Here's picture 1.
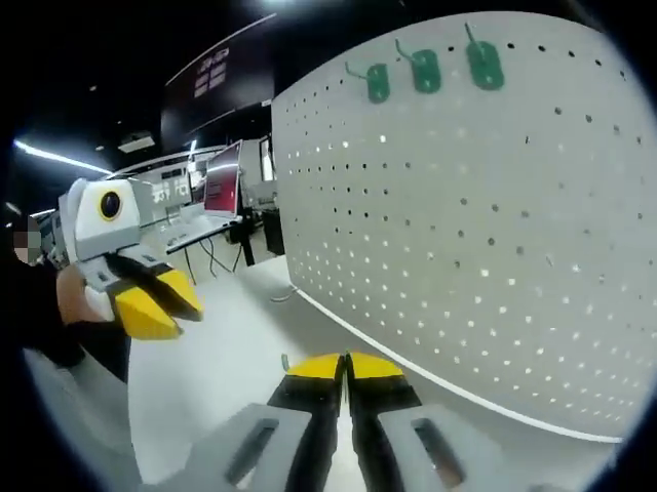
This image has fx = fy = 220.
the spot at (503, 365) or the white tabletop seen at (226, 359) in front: The spot at (503, 365)
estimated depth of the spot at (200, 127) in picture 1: 50.4 centimetres
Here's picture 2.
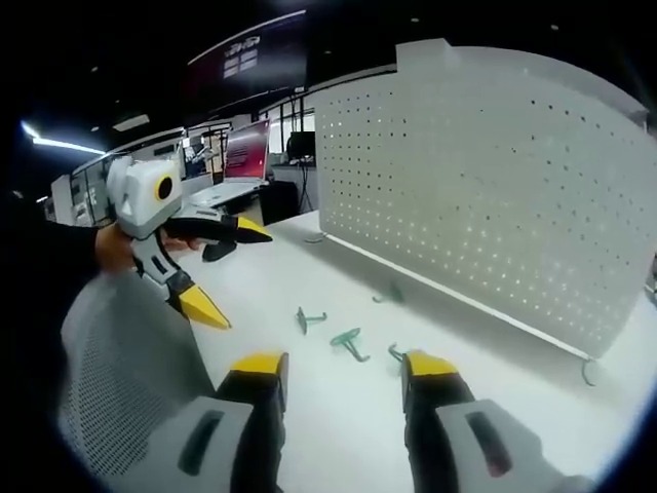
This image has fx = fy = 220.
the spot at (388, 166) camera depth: 35.6 centimetres
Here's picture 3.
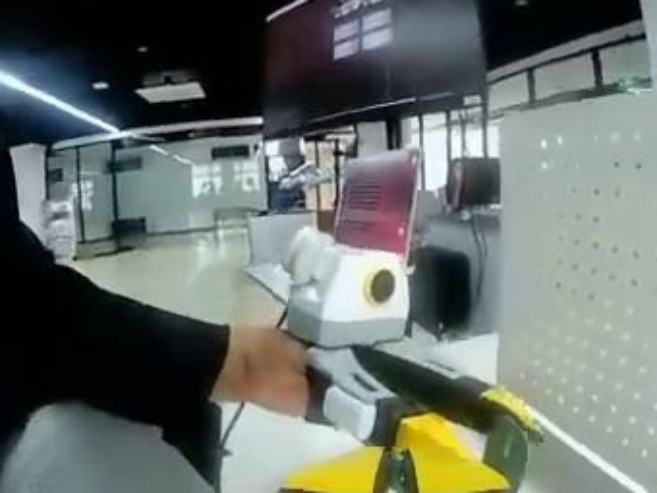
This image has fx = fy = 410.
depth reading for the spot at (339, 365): 23.7 centimetres
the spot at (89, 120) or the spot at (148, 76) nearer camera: The spot at (148, 76)
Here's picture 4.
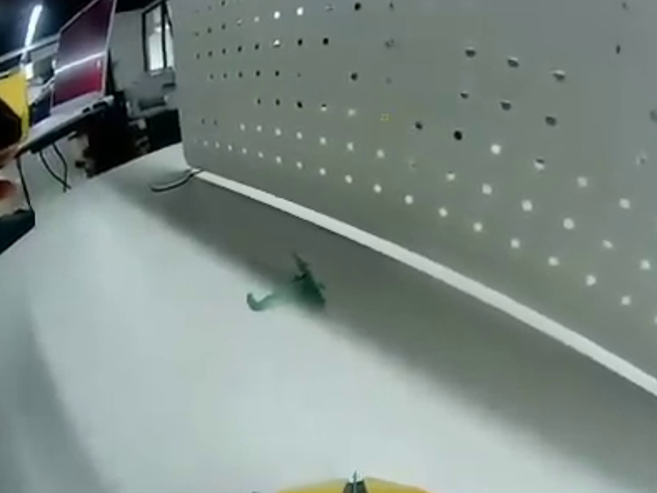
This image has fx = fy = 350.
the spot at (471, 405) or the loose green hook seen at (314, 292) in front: The spot at (471, 405)
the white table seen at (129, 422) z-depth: 14.1 centimetres
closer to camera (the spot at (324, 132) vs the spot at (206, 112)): The spot at (324, 132)
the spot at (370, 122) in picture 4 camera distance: 22.7 centimetres
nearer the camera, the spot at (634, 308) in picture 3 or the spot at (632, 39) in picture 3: The spot at (634, 308) in picture 3
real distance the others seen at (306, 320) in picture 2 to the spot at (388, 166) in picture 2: 29.0 centimetres
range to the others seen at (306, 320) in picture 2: 30.5 centimetres
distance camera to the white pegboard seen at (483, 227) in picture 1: 13.6 centimetres
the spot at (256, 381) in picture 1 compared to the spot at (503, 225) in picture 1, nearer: The spot at (503, 225) in picture 1
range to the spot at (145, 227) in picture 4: 31.4 centimetres
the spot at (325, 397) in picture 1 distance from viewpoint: 6.4 centimetres
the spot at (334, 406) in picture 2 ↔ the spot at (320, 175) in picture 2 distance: 47.4 centimetres
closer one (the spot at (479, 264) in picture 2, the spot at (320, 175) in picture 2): The spot at (479, 264) in picture 2
